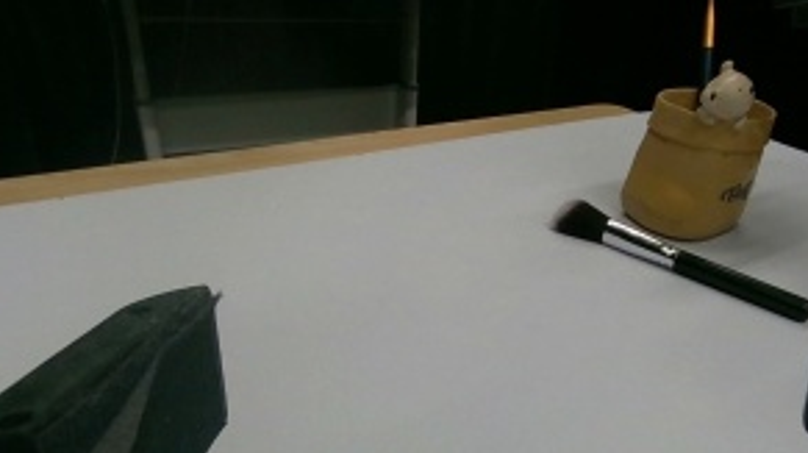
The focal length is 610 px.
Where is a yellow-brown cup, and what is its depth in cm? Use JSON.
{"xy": [695, 162], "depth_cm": 35.6}
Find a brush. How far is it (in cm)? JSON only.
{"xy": [581, 220], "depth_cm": 36.8}
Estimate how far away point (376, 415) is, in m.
0.23
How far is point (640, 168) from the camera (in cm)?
38.2
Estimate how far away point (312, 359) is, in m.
0.26
